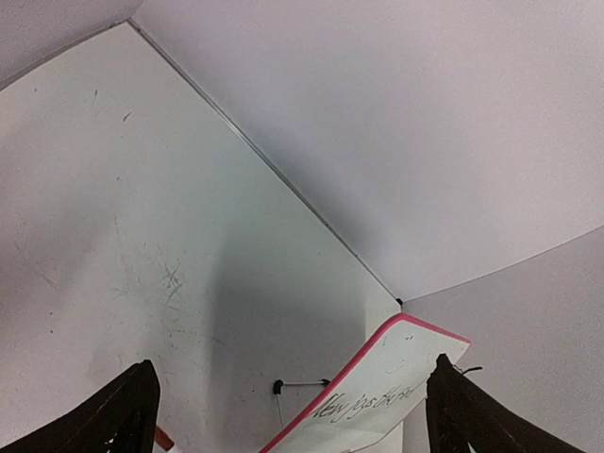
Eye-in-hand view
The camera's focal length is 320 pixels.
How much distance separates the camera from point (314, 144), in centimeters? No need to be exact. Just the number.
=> 70
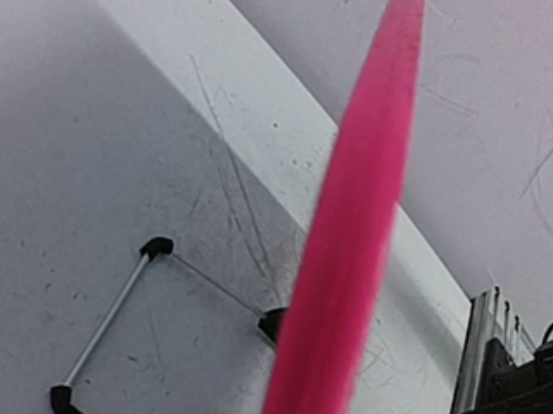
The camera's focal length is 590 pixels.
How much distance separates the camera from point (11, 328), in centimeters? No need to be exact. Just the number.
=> 29
